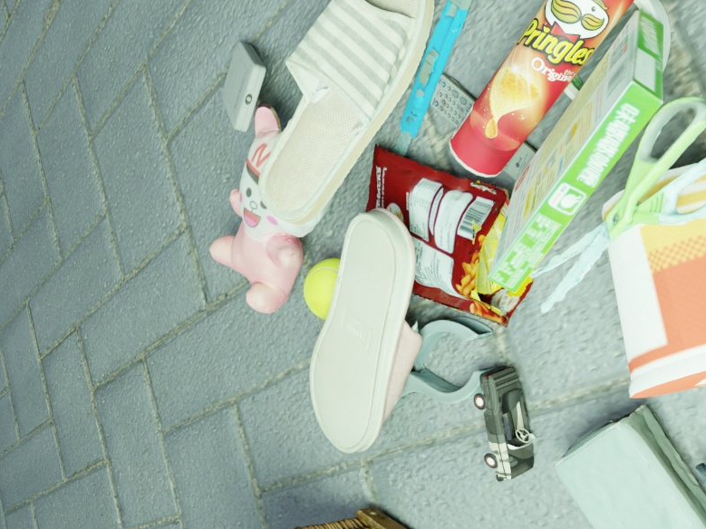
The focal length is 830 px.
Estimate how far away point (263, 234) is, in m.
0.865
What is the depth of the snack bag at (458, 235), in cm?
74.7
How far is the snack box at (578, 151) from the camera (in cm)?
56.2
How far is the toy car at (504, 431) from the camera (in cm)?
70.5
